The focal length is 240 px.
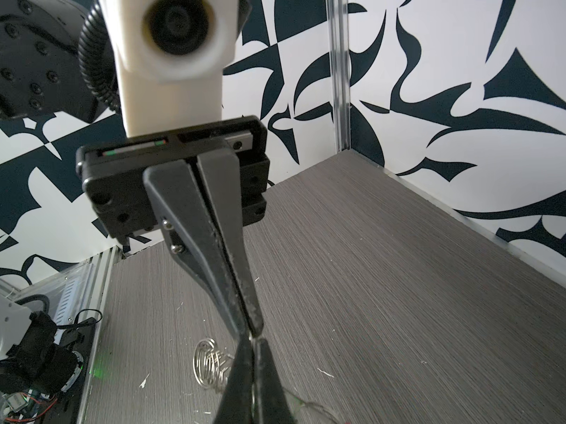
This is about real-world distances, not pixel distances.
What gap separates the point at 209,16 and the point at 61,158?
0.606 m

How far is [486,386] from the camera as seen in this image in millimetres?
297

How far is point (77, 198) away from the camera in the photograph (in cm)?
51.4

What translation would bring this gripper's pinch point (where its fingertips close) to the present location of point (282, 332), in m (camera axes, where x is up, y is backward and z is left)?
(-0.128, -0.284, -0.006)

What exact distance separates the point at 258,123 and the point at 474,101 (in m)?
0.419

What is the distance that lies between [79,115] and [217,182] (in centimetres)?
11.9

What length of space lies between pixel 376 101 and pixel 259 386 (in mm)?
614

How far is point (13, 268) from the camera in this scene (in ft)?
1.740

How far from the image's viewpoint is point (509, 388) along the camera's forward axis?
0.961ft

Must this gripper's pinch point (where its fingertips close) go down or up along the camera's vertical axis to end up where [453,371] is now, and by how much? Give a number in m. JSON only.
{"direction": "down", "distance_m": 0.130}

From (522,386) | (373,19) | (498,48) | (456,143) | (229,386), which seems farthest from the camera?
(373,19)

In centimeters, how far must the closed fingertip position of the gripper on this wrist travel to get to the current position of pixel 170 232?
6.5

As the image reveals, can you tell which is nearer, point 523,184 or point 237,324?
point 237,324

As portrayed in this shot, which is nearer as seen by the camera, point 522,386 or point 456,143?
point 522,386

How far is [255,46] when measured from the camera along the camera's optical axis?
51.8cm

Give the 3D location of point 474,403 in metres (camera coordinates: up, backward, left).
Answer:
(-0.200, -0.287, -0.212)

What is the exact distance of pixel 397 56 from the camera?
1.569ft

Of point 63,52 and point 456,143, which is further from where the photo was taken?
point 456,143

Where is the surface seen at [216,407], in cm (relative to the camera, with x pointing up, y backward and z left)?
(-25.7, -32.3, 9.5)

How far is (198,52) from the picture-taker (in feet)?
0.241

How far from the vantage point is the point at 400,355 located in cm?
33.0

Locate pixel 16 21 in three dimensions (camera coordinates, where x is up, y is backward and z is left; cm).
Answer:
(9.3, -11.0, 13.9)

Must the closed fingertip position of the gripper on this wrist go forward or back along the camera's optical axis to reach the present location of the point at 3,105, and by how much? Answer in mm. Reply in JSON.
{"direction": "forward", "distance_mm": 39}

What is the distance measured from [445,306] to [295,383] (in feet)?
0.773

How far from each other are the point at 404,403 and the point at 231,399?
0.324 metres

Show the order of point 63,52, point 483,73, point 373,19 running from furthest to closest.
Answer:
point 373,19
point 483,73
point 63,52

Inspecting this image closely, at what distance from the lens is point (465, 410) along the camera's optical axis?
0.285 meters
